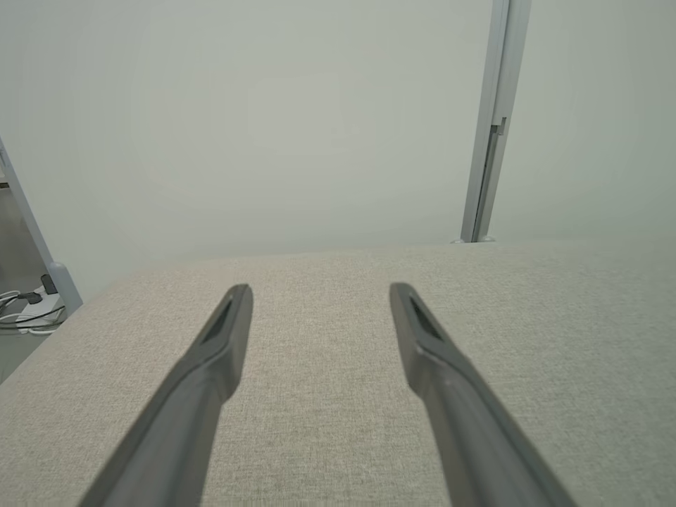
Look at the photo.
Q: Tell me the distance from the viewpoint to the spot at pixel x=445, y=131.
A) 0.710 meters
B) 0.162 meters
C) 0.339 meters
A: A) 0.710 meters
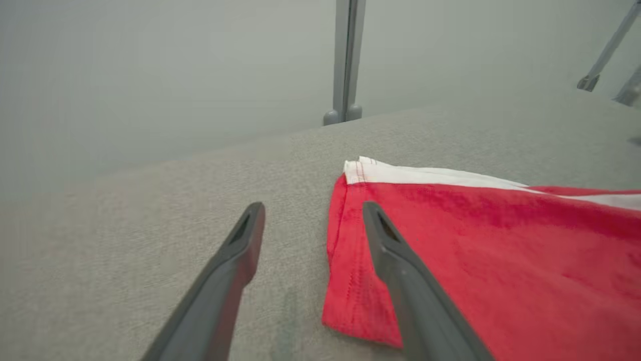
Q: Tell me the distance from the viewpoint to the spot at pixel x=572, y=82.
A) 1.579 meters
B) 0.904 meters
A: B) 0.904 meters
